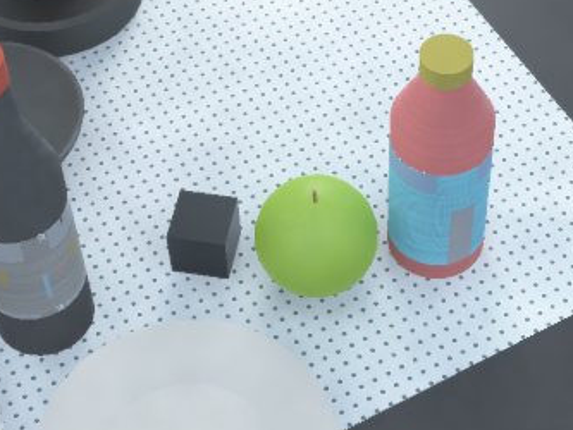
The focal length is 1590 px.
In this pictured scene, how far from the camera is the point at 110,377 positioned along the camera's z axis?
36.90 inches

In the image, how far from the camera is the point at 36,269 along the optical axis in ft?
2.927

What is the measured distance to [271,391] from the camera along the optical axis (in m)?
0.929

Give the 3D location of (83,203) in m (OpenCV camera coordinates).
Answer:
(-0.130, -0.007, 1.028)

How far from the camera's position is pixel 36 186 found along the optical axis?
850mm

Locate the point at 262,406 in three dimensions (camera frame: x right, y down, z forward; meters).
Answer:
(-0.014, 0.111, 0.928)

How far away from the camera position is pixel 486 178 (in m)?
0.925

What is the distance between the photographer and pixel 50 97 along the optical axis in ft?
3.490

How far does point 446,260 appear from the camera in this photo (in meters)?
0.968

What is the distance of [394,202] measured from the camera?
947mm

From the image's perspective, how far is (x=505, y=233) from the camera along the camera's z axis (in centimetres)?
100.2
